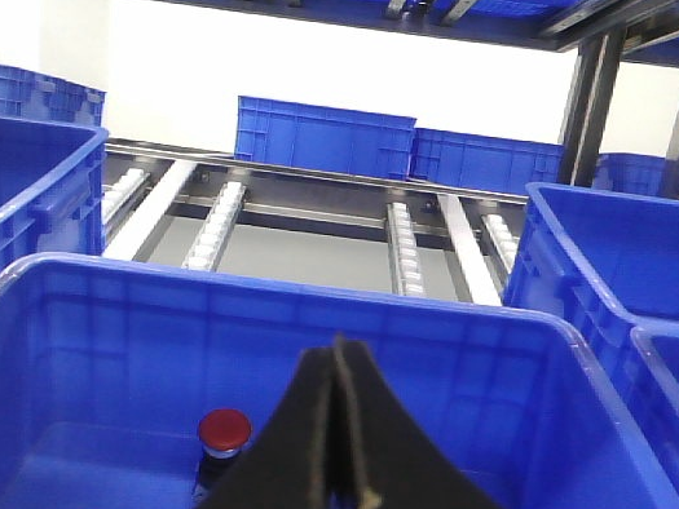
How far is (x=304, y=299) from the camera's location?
1.624ft

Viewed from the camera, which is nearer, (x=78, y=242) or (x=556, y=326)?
(x=556, y=326)

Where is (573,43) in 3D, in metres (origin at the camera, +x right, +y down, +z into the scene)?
(0.699, -0.633, 1.906)

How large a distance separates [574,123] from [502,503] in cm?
161.1

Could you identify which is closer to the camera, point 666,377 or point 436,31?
point 666,377

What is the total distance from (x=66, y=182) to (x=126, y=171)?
1.632 ft

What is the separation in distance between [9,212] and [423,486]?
0.561 metres

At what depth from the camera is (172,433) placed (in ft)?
1.823

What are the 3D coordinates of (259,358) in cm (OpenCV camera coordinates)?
(-6.5, 8.4, 52.0)

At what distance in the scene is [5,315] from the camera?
1.466 ft

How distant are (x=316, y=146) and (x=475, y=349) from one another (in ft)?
3.518

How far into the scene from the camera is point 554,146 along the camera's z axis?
6.183 ft

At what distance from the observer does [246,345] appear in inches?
20.25

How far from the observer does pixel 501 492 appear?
0.551 metres

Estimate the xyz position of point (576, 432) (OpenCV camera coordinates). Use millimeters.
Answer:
(163, 122, 454)

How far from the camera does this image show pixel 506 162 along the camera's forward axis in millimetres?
1886

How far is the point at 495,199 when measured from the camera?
118.7 cm

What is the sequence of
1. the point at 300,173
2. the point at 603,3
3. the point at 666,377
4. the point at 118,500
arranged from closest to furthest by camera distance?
1. the point at 666,377
2. the point at 118,500
3. the point at 300,173
4. the point at 603,3

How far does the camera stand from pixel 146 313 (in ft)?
1.649

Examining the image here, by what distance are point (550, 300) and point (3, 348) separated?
515 millimetres

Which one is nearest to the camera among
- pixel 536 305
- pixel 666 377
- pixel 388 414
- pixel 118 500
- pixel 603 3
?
pixel 388 414

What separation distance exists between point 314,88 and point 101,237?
1.460 metres

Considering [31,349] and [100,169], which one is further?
[100,169]
